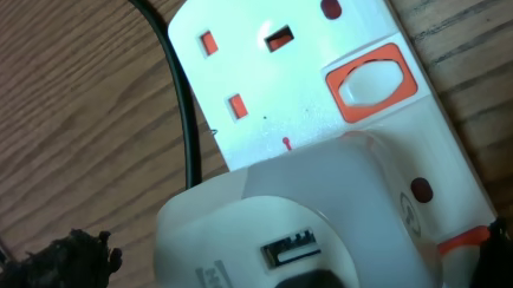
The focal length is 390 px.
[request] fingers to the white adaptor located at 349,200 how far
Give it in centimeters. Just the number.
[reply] 2.9
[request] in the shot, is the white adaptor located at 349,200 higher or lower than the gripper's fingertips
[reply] higher
